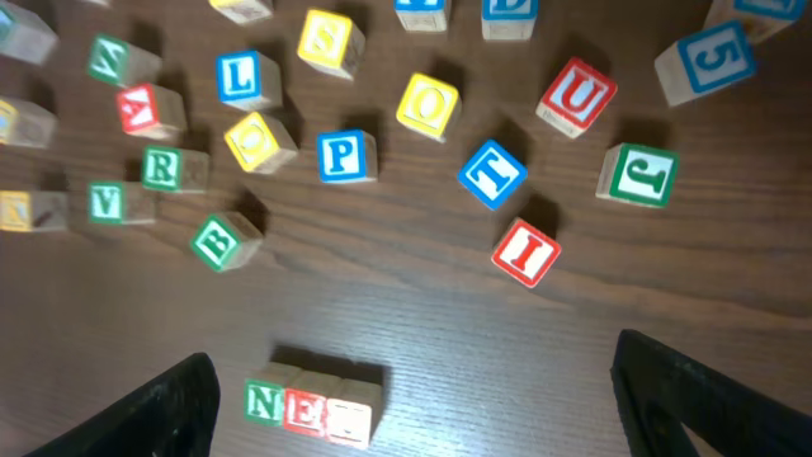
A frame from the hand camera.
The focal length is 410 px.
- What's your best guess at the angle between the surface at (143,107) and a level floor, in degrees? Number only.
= 0
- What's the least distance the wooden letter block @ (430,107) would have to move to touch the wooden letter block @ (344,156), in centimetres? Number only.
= 2
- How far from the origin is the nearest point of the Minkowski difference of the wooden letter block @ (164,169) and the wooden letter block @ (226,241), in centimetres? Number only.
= 3
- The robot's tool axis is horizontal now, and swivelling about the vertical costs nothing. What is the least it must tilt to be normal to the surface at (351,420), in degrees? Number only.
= 89
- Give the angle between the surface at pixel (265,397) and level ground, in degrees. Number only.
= 1
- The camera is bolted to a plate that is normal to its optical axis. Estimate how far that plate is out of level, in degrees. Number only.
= 12
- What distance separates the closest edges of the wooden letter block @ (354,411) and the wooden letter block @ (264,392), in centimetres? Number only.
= 3
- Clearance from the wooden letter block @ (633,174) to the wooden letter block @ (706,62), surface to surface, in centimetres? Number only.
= 3
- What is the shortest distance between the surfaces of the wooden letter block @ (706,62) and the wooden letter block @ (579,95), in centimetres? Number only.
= 3
